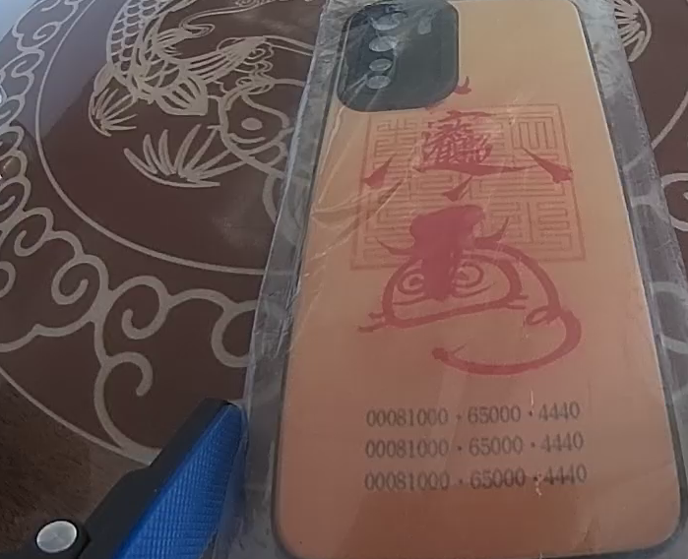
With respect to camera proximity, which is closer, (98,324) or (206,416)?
(206,416)

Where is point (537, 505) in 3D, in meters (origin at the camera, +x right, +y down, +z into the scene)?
(0.030, 0.038, 0.093)

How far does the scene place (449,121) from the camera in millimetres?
143

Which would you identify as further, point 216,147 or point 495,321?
point 216,147

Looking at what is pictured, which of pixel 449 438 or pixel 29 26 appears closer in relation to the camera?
pixel 449 438

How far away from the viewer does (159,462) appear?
9.7 centimetres

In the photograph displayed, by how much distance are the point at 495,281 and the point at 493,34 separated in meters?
0.082

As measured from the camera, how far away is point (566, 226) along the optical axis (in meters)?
0.120

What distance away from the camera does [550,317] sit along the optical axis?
0.110 m

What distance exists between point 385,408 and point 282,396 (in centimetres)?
2.1

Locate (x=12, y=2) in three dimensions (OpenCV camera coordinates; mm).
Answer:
(-201, -146, 284)

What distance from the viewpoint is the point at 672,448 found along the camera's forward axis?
0.301 feet

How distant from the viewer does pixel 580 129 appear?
0.438 ft

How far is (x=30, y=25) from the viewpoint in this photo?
25.8 cm

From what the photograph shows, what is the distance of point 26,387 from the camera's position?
145 millimetres

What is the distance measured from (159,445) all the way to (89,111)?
0.422 feet

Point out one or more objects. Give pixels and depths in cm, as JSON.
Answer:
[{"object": "orange phone case", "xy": [482, 295], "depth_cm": 11.6}]
